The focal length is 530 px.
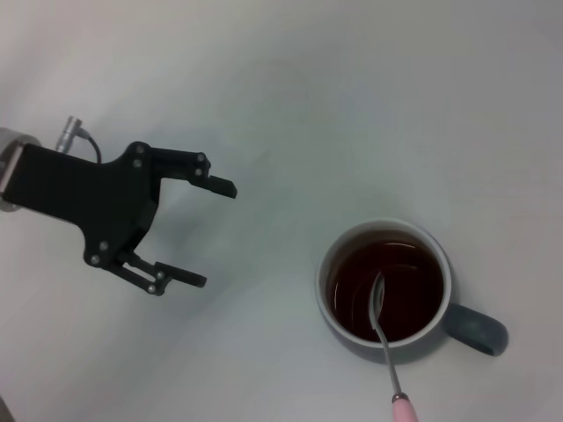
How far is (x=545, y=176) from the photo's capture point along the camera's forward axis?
0.393 metres

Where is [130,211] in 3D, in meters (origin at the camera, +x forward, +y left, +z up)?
(0.326, 0.096, 0.001)

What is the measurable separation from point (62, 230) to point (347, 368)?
28.3cm

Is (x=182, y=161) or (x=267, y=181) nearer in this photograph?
(x=182, y=161)

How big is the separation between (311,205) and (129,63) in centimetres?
24.3

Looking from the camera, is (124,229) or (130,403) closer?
(124,229)

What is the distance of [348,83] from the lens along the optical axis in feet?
1.500

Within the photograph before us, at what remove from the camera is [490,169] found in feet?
1.326

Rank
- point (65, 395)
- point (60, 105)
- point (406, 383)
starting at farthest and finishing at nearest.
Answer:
point (60, 105) → point (65, 395) → point (406, 383)

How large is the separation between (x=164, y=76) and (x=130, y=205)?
8.74 inches

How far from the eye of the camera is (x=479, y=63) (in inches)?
17.01

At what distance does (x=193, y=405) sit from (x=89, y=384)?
9.3cm

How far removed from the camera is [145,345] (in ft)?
1.420

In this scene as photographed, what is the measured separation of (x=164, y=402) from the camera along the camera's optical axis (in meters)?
0.415

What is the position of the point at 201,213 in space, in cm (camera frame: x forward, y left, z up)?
(45.6, 7.3, -0.1)

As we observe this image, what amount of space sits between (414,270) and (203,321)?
0.570 feet

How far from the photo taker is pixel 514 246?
0.383 metres

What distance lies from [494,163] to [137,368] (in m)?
0.321

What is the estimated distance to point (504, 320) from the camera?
0.371m

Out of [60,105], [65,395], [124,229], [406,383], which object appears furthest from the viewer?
[60,105]

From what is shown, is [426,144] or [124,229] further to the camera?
[426,144]

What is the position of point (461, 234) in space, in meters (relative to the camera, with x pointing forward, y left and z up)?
(0.395, -0.128, -0.016)

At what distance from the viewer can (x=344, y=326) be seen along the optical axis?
0.352 metres
